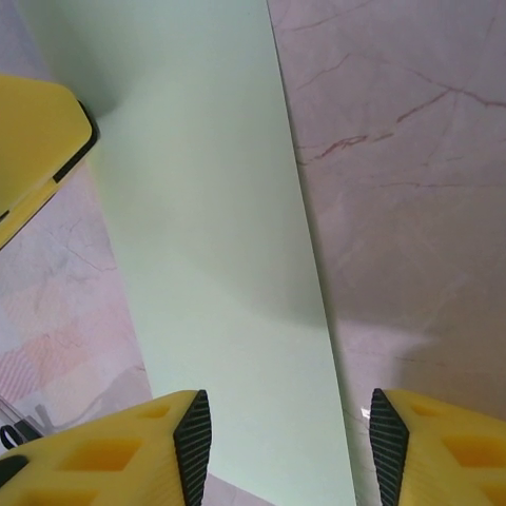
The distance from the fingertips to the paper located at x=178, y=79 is 3.3 inches.
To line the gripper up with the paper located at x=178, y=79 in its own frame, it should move 1.1 inches to the left and 2.6 inches up.
